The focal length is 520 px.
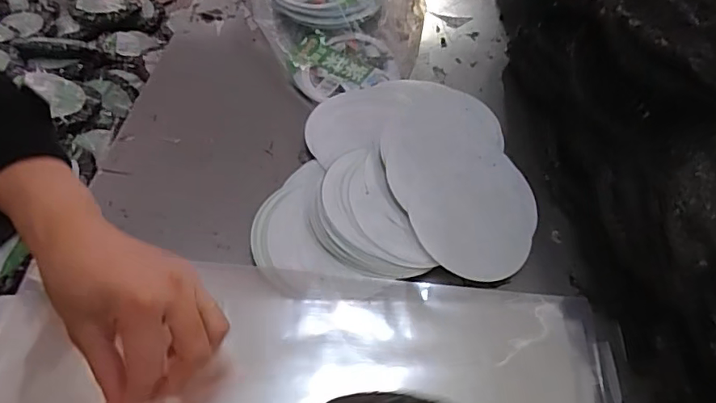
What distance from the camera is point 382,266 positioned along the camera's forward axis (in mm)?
436

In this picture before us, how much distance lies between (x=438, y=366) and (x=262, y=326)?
141 mm

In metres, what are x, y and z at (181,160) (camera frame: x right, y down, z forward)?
(-0.177, -0.041, 0.521)

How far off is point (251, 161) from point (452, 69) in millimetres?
262

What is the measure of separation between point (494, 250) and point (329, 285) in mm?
152

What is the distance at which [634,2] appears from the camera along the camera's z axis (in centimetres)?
41.9

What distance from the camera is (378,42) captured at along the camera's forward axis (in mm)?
624

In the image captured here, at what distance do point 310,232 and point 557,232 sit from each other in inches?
9.20

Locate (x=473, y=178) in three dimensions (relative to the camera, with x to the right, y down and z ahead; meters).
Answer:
(0.111, -0.022, 0.498)

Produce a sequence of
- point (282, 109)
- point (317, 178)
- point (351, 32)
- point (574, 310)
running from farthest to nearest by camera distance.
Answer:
point (351, 32), point (282, 109), point (317, 178), point (574, 310)

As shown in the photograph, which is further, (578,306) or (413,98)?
(413,98)

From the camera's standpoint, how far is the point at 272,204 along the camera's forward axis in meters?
0.467

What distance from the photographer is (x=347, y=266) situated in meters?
0.435

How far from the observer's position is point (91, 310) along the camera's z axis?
300 mm

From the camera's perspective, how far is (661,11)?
0.403 meters

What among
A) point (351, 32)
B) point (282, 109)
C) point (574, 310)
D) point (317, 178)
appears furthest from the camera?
point (351, 32)

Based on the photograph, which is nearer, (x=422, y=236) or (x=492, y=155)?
(x=422, y=236)

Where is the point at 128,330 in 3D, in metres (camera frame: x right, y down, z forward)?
(-0.130, 0.073, 0.294)

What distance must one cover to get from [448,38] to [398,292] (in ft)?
1.197

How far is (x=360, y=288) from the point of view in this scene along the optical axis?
425 millimetres

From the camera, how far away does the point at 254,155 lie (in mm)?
526

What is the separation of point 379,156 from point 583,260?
0.681ft

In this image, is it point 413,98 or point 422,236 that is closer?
point 422,236
